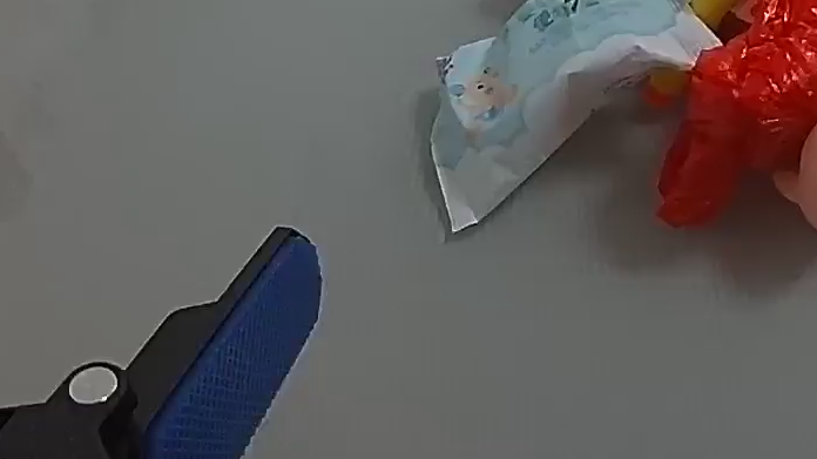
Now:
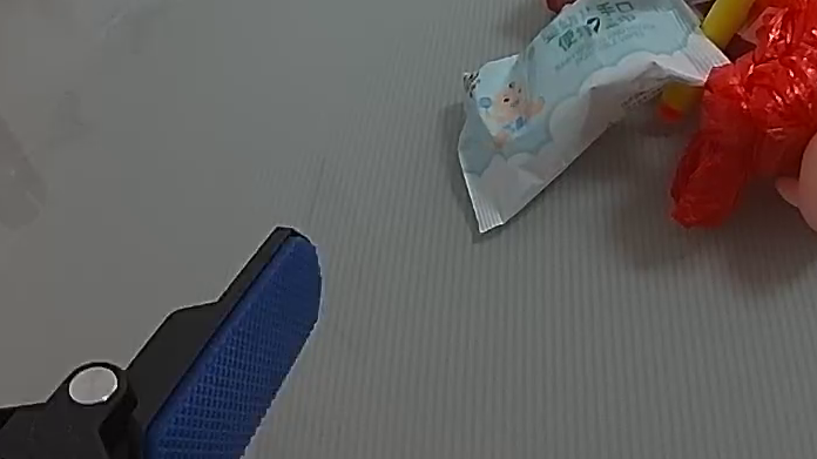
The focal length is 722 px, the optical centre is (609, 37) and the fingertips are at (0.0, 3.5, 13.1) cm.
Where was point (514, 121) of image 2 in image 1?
[487, 110]
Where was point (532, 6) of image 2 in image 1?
out of view
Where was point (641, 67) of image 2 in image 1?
[622, 51]
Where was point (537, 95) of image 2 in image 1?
[510, 82]
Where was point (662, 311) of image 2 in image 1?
[648, 317]
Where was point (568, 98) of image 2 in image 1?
[543, 84]
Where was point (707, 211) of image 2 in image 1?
[696, 209]
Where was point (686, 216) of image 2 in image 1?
[673, 215]
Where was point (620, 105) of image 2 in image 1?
[601, 91]
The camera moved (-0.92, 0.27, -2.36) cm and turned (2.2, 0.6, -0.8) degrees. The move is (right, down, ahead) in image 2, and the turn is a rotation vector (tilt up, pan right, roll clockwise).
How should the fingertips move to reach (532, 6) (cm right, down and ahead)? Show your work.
Same point in image 1: out of view, so can't triangulate
Estimated depth ≈ 38.1 cm
Right of the camera = (x - centre x) * depth / focal length = (532 - 609) * 38.1 / 722 = -4.1 cm
Down from the camera = (y - centre y) * depth / focal length = (6 - 37) * 38.1 / 722 = -1.6 cm
Offset = (right, down, depth) - fingertips = (-4.1, -1.6, 38.1) - (0.0, 3.5, 13.1) = (-4.1, -5.1, 25.0) cm
Between the fingers? no
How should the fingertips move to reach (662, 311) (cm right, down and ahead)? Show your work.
Same point in image 1: (648, 317)
Lens distortion: small
Corrected for the turn = (648, 317) rotated by (-2.2, -0.6, 0.8) degrees = (637, 350)
Parallax in y = 350 - 311 = 39 px
Pixels from centre = 350 - 37 = 313 px
Depth = (focal length * move down - pixels from centre * move ahead) / parallax = (722 * 0.27 - 313 * (-2.36)) / 39 = (194.94 - (-738.68)) / 39 = 933.62 / 39 = 23.9 cm
Right of the camera ≈ 1.9 cm
Down from the camera ≈ 9.6 cm
Offset = (right, down, depth) - fingertips = (1.9, 9.6, 23.9) - (0.0, 3.5, 13.1) = (1.9, 6.1, 10.8) cm
Between the fingers? no
